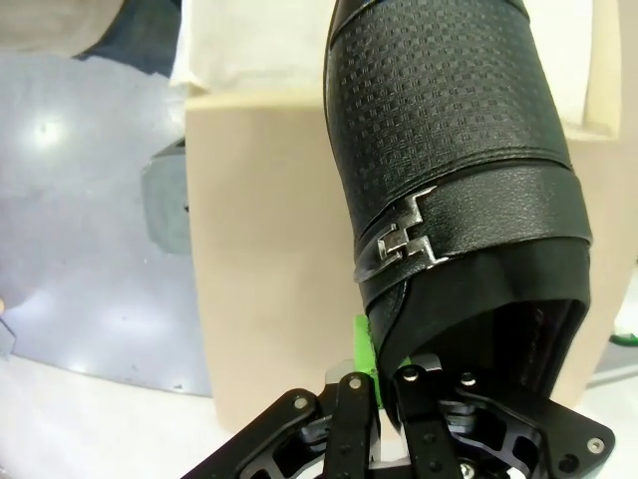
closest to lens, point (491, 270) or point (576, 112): point (491, 270)
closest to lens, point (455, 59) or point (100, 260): point (455, 59)
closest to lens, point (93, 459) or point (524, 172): point (524, 172)
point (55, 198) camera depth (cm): 129.5
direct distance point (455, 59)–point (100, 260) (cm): 165.6
